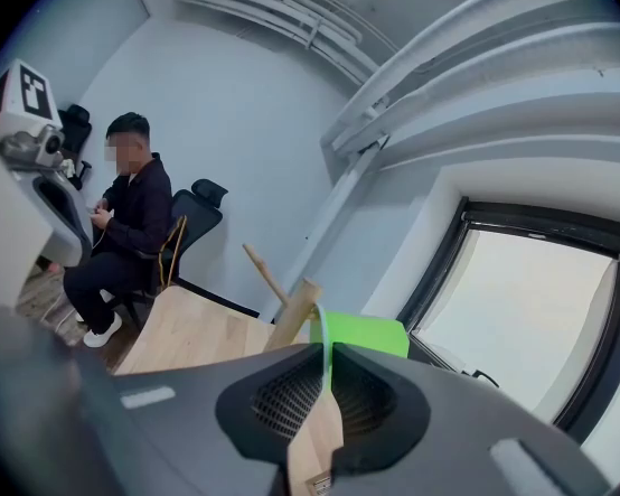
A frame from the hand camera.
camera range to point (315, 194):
6 feet
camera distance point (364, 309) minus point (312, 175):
-3 feet
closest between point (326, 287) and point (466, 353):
point (466, 353)
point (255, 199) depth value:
5 feet
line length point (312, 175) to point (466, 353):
6 feet
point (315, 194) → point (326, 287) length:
3 feet
